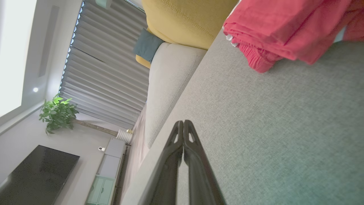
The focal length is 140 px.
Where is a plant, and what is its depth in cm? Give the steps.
Position in the image: (57, 113)
Edge pixels: (51, 100), (66, 127)
Apparent size = sqrt((66 - 51)**2 + (127 - 100)**2) = 31 px
Actual size ~ 65.7 cm
Distance from the camera = focal length * actual size / apparent size = 140 * 65.7 / 31 = 296.7 cm
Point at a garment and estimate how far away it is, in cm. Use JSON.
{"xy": [284, 31], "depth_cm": 10.1}
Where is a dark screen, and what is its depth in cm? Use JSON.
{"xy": [34, 173], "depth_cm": 207.2}
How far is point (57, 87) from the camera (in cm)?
340.1
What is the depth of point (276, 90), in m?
0.146
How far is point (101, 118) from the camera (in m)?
3.990
